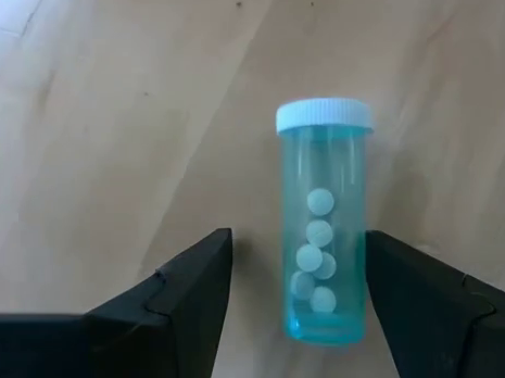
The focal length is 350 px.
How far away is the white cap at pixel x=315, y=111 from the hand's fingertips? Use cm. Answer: 4 cm
